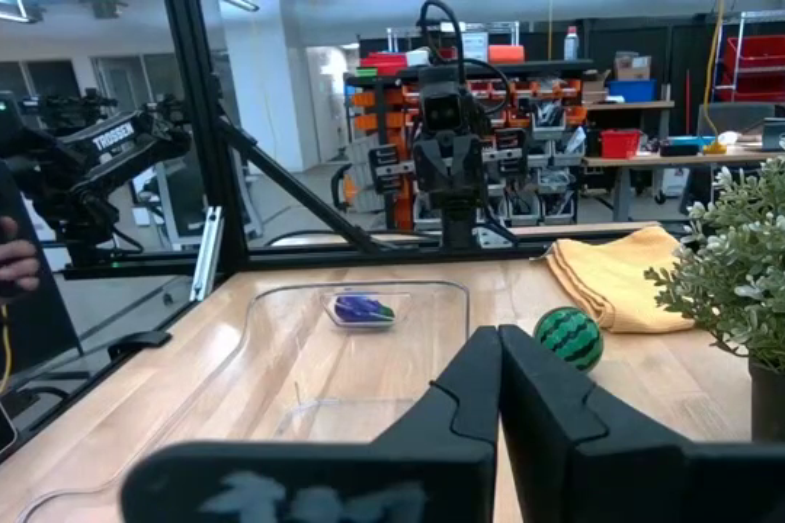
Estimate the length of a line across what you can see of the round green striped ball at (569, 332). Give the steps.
True size ≈ 5.9 cm
Opposite edges: (545, 315), (601, 356)
Size in pixels = √((601 − 545)² + (356 − 315)²) = 69 px
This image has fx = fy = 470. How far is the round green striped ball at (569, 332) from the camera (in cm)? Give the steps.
Depth = focal length × true size ÷ size in pixels = 470 × 5.9 ÷ 69 = 40.2 cm
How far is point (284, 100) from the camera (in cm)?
429.5
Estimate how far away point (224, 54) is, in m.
4.19
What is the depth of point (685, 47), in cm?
348.2
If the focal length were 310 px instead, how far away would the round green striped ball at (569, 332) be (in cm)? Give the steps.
Depth = focal length × true size ÷ size in pixels = 310 × 5.9 ÷ 69 = 26.5 cm
